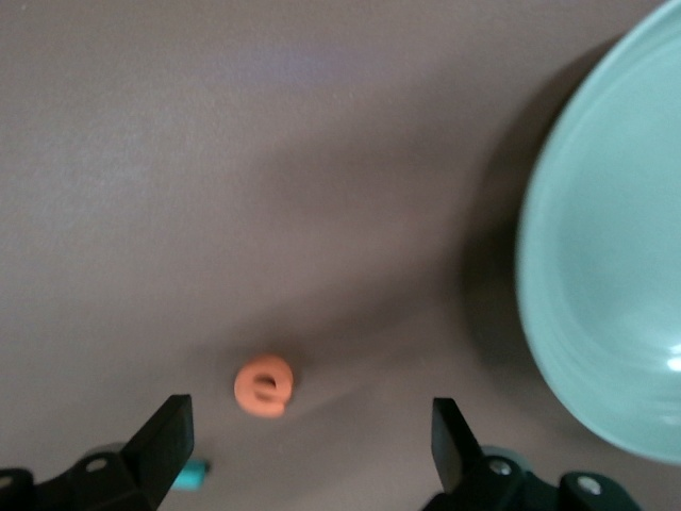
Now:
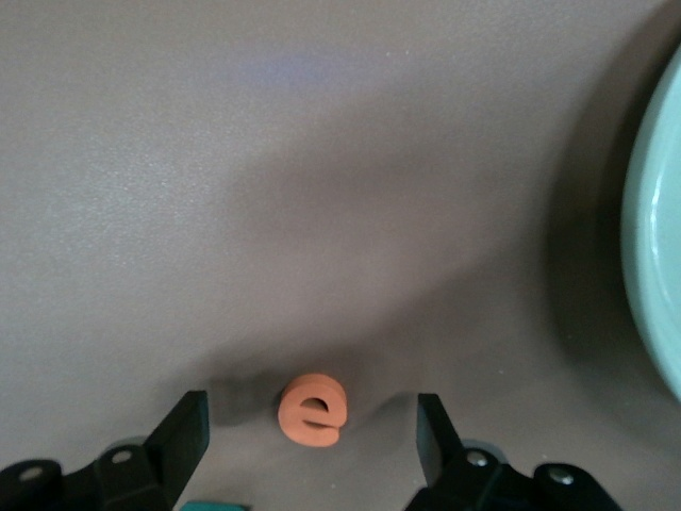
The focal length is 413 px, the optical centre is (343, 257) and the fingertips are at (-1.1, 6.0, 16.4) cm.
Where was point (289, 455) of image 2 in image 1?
[243, 422]
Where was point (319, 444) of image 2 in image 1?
[267, 415]
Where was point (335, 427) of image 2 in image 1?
[281, 402]
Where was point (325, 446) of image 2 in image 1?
[272, 417]
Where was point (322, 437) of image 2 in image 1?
[270, 409]
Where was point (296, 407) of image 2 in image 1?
[250, 383]
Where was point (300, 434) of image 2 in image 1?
[252, 406]
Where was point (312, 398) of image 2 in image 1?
[264, 377]
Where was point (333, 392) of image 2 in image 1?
[281, 372]
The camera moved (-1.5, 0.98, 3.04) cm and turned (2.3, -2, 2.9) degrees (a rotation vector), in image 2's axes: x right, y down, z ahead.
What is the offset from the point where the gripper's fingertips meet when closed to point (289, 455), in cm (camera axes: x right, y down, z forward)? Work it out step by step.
In image 1: (243, 422)
Lens distortion: small
With the camera's turn undone = (243, 422) rotated by (-2.3, 2, -2.9) degrees = (265, 445)
Disparity in x = 265 − 289 = -24 px
Pixels from centre = 265 − 343 = -78 px
Depth = (focal length × move right − pixels from centre × move ahead) / disparity = (413 × (-1.5) − (-78) × 3.04) / (-24) = (-619.5 − (-237.12)) / (-24) = -382.38 / (-24) = 15.9 cm
Right of the camera = (x − centre x) × depth / focal length = (289 − 343) × 15.9 / 413 = -2.1 cm
Down from the camera = (y − centre y) × depth / focal length = (455 − 257) × 15.9 / 413 = 7.6 cm
From the fingertips = (right, down, depth) − fingertips = (-2.1, 7.6, 15.9) − (-1.1, 6.0, 16.4) = (-1.0, 1.6, -0.5) cm
Is that point where the fingertips would close? maybe
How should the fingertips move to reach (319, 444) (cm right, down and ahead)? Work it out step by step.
In image 1: (267, 415)
Lens distortion: small
With the camera's turn undone = (267, 415) rotated by (-2.3, 2, -2.9) degrees = (289, 437)
Disparity in x = 289 − 319 = -30 px
Pixels from centre = 289 − 343 = -54 px
Depth = (focal length × move right − pixels from centre × move ahead) / disparity = (413 × (-1.5) − (-54) × 3.04) / (-30) = (-619.5 − (-164.16)) / (-30) = -455.34 / (-30) = 15.2 cm
Right of the camera = (x − centre x) × depth / focal length = (319 − 343) × 15.2 / 413 = -0.9 cm
Down from the camera = (y − centre y) × depth / focal length = (444 − 257) × 15.2 / 413 = 6.9 cm
From the fingertips = (right, down, depth) − fingertips = (-0.9, 6.9, 15.2) − (-1.1, 6.0, 16.4) = (0.2, 0.9, -1.2) cm
Is that point where the fingertips would close? yes
